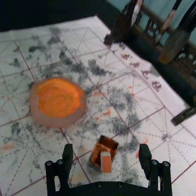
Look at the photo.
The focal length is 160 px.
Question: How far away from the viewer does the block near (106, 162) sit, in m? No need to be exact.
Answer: 0.17m.

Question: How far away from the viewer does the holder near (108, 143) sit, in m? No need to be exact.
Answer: 0.21m.

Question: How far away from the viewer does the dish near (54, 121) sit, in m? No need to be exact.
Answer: 0.25m.

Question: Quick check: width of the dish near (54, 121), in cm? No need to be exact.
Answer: 9cm.

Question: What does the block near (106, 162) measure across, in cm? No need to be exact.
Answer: 1cm.

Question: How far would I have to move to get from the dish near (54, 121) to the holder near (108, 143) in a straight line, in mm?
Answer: 93mm.

